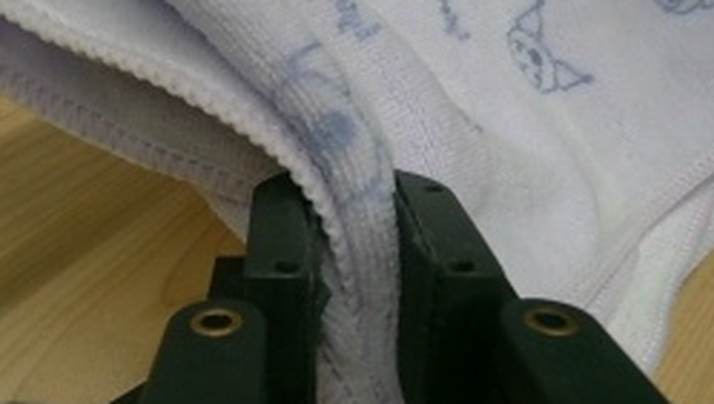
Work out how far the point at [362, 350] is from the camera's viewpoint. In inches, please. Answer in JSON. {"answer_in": 3.7}
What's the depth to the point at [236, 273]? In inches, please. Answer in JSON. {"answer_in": 3.4}
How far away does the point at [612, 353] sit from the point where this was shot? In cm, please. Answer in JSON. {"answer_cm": 6.8}
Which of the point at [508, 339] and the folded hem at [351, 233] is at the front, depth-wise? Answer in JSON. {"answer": "point at [508, 339]"}
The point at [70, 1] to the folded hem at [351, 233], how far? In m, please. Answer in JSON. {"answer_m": 0.054}
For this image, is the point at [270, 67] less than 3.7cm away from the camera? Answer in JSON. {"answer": false}
